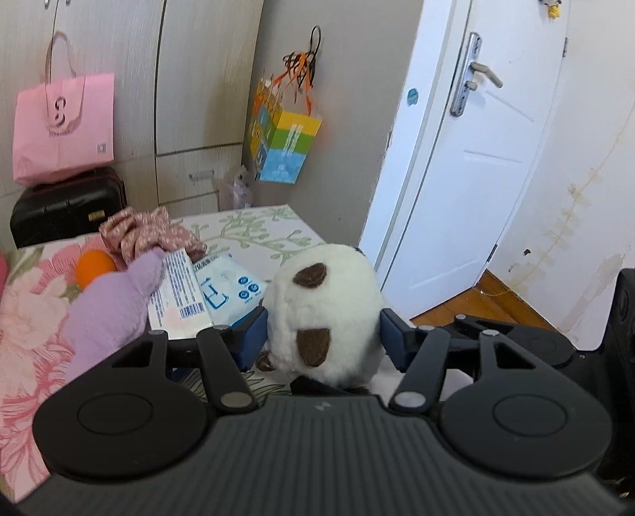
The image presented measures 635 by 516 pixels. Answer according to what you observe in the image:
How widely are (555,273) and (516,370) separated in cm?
143.9

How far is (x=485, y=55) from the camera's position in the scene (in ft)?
1.768

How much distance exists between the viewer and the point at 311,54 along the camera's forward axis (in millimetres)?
668

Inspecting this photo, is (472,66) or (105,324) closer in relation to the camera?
(105,324)

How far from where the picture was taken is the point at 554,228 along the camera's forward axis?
1.034 m

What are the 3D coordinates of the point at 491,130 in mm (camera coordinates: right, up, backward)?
(506, 337, -723)

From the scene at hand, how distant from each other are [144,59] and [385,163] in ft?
2.501

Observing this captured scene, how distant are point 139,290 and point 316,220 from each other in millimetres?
654

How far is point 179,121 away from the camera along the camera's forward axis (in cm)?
83.9

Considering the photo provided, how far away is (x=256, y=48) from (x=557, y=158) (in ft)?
4.350

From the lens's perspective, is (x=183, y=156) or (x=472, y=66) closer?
(x=472, y=66)

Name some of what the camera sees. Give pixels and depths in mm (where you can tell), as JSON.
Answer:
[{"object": "orange ball", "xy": [94, 267], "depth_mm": 186}, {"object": "purple plush", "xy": [109, 306], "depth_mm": 147}, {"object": "white door", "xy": [468, 159], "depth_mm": 735}, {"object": "floral bedsheet", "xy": [254, 226], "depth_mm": 345}, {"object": "black suitcase", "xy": [66, 206]}]

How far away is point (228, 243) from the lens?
1.002 ft

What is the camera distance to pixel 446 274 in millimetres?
1085

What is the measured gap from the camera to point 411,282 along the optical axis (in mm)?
955

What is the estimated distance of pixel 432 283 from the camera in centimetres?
105.9

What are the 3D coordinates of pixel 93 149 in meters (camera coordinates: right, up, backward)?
(-0.580, 0.242, -0.564)

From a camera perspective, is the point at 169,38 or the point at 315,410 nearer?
the point at 315,410
